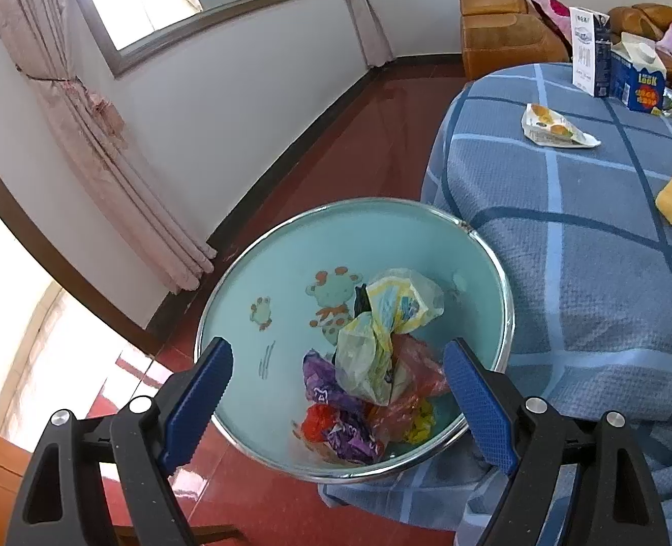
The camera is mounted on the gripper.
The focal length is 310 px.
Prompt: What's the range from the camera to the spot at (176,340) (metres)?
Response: I'd estimate 1.076 metres.

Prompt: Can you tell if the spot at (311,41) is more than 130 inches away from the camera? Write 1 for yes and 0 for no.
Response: 0

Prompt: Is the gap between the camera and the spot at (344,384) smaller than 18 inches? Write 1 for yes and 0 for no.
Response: 1

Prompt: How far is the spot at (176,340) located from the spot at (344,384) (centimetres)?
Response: Best guess: 101.1 centimetres.

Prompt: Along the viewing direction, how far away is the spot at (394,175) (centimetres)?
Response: Somewhere near 134.0 centimetres.

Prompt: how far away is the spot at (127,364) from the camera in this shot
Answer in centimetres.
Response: Roughly 108.3 centimetres.

